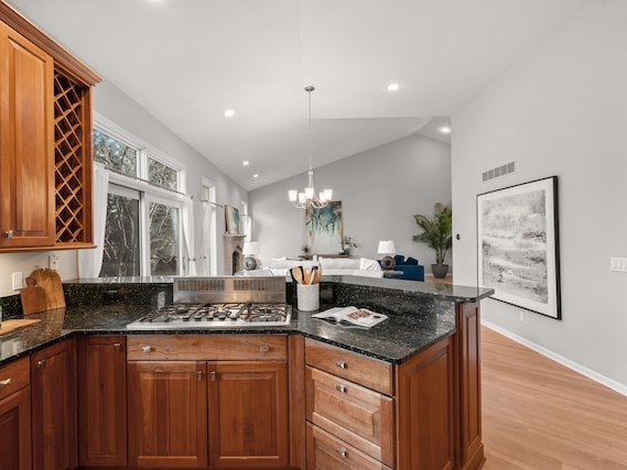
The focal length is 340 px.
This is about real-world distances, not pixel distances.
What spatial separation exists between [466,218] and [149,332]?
475cm

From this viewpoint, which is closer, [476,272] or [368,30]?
[368,30]

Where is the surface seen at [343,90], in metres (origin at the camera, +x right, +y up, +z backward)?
(0.38, 1.86, -4.41)

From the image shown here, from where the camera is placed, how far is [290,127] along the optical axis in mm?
5782

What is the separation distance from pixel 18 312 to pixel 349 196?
29.5 feet

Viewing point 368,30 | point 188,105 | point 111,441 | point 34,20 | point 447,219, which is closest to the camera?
point 111,441

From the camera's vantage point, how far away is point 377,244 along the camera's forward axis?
1013cm

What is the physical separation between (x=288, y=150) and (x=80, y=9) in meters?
5.33

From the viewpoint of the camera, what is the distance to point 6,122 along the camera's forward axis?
5.04 ft

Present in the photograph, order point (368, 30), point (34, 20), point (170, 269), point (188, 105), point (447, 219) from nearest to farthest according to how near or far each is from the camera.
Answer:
point (34, 20) → point (368, 30) → point (188, 105) → point (170, 269) → point (447, 219)

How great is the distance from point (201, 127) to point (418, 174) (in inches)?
286

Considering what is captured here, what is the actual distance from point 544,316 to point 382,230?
6.58 metres

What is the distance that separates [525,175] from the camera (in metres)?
3.96

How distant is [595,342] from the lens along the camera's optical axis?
122 inches

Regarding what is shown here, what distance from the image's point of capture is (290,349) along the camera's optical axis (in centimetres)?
173

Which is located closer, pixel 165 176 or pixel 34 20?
pixel 34 20

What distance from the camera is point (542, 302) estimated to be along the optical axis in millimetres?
3691

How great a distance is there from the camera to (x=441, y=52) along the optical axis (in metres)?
3.65

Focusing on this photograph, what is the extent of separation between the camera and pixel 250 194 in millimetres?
10845

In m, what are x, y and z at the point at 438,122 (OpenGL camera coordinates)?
(3.08, 2.79, -8.58)

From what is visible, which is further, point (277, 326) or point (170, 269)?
point (170, 269)

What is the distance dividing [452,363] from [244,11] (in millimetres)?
2747

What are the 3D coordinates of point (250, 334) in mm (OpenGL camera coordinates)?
(-322, -506, -1725)
